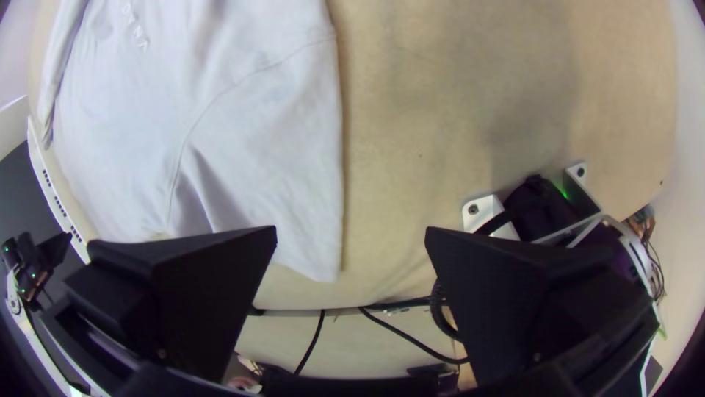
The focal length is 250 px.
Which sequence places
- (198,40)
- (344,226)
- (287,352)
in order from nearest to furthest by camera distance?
(198,40) < (344,226) < (287,352)

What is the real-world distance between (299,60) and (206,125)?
0.088 meters

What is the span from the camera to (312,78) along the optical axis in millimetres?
139

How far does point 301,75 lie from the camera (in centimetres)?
13.9

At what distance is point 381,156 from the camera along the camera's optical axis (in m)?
0.158

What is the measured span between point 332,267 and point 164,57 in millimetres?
220

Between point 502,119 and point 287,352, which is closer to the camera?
point 502,119

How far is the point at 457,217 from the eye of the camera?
173 millimetres

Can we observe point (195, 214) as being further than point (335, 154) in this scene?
Yes

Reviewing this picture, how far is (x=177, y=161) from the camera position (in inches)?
7.23

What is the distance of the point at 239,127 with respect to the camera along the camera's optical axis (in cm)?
16.1

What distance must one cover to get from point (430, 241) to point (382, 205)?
0.234ft

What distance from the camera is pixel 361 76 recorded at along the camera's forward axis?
13.6 centimetres

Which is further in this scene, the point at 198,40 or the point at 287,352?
the point at 287,352

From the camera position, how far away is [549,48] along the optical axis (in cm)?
10.7

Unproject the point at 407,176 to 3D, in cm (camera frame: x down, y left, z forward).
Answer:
(0.5, -3.6, 16.2)

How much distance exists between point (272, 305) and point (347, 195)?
0.205m

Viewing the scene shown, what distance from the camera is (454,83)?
0.427 ft

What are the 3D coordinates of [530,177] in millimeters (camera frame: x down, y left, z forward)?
(6, -127, 149)

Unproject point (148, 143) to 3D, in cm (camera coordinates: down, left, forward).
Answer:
(-2.4, 19.4, 18.0)

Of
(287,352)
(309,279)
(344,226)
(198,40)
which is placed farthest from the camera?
(287,352)

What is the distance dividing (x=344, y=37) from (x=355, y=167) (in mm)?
81

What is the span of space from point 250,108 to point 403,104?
0.318 feet
